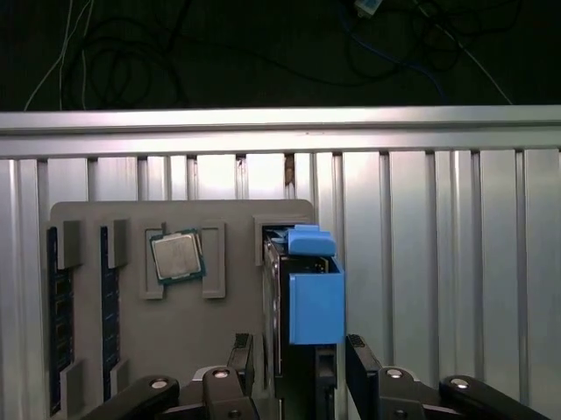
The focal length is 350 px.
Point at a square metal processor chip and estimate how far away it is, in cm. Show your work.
Pixel: (176, 251)
Edge pixels: (154, 261), (201, 252)
Apparent span = √((201 - 154)² + (261 - 252)²) = 48 px
Real span ≈ 3.6 cm
Distance = focal length × real span / apparent span = 350 × 3.6 / 48 = 26.2 cm
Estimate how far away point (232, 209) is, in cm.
27.5
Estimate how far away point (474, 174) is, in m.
0.295
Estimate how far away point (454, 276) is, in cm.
29.4
